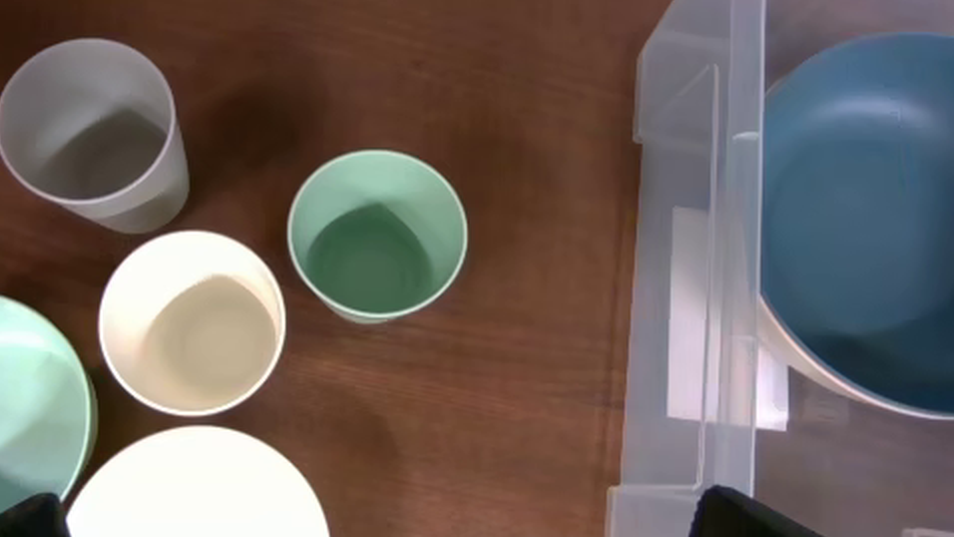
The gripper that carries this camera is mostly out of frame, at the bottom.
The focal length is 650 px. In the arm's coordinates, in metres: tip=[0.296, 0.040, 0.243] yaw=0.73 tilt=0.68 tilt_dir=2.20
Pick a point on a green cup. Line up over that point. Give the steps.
Green cup: pixel (376, 214)
Spot straight below the gripper: (348, 467)
Offset right in the picture ≈ 0.012 m
Offset up in the picture ≈ 0.134 m
Picture right, in the arm's axes = (cos(yaw), sin(yaw)) = (cos(0.73), sin(0.73)) = (0.745, 0.667)
Picture up, in the arm's axes = (-sin(yaw), cos(yaw)) = (-0.667, 0.745)
Move = offset right × picture right + offset up × picture up = 0.012 × (0.745, 0.667) + 0.134 × (-0.667, 0.745) = (-0.080, 0.108) m
New position = tip + move = (0.296, 0.040) + (-0.080, 0.108) = (0.216, 0.148) m
Length of the move = √((-0.080)² + 0.108²) = 0.134 m
Lined up before moving (within 0.02 m)? 0.134 ≥ 0.02, so no
